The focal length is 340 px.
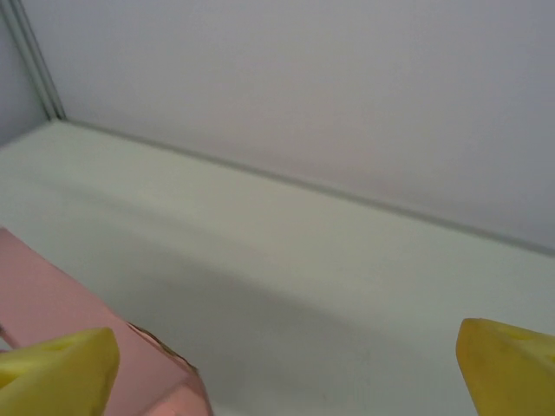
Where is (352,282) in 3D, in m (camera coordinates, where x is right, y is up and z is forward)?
(0.102, -0.105, 0.472)

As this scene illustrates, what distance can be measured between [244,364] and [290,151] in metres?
0.359

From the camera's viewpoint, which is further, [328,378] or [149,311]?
[149,311]

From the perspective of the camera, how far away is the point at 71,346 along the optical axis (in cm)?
7.9

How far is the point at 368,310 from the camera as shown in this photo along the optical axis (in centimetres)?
44.0

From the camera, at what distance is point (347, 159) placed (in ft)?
1.870

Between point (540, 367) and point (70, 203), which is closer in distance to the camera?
point (540, 367)

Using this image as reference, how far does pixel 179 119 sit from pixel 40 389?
63.4cm

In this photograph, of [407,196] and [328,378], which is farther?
[407,196]

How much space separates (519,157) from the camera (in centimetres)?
46.7

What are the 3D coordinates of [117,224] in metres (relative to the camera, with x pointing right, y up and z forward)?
(-0.252, -0.026, 0.525)

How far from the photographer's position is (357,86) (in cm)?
49.1

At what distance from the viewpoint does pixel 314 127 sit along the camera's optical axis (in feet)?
1.829

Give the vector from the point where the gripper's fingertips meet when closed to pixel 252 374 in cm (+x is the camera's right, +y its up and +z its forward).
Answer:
(-3.0, -14.9, 27.9)

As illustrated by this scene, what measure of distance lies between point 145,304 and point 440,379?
36.4 centimetres

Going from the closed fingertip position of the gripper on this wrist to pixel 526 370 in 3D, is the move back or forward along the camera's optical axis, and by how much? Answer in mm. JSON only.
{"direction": "back", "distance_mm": 25}

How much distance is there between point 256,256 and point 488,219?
1.230ft

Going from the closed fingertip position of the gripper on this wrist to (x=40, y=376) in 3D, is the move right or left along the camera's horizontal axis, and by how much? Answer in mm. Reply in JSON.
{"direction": "left", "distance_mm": 49}

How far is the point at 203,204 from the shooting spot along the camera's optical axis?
0.570 meters

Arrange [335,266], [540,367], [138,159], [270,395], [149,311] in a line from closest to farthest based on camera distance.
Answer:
[540,367] → [270,395] → [149,311] → [335,266] → [138,159]

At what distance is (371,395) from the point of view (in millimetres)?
363

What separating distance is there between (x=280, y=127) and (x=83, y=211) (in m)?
0.350

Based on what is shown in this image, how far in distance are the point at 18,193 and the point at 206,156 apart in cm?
32.4

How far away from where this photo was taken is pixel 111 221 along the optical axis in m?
0.529

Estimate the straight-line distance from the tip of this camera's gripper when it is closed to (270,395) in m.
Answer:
0.311

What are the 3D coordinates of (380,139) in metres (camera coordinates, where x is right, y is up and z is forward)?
(0.157, 0.106, 0.528)

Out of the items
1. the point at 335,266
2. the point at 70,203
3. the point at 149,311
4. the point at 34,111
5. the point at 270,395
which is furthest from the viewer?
the point at 34,111
